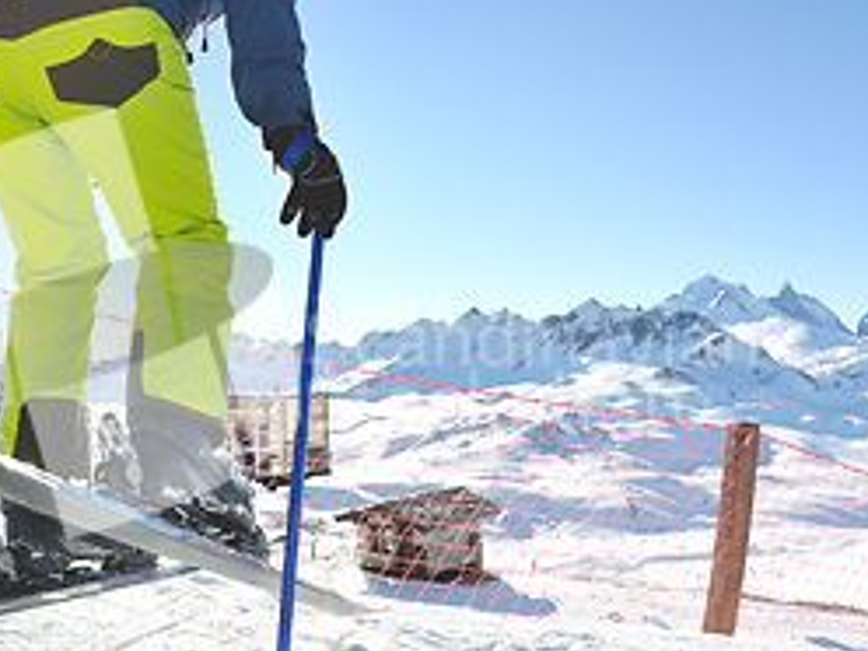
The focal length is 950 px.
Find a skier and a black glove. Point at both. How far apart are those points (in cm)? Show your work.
Skier: at (145, 159), depth ≈ 189.3 cm
Black glove: at (309, 180), depth ≈ 182.9 cm
Difference across the image ≈ 33.1 cm
Depth difference = 189.3 − 182.9 = 6.4 cm
Total distance = √(difference across the image² + depth difference²) = √(33.1² + 6.4²) = 33.7 cm
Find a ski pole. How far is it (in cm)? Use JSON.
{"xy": [288, 561], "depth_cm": 175.1}
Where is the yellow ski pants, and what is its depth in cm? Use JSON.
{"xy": [43, 173], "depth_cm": 200.6}
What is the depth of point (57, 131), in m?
1.961
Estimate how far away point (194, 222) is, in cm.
192.9
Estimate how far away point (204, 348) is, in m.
1.934
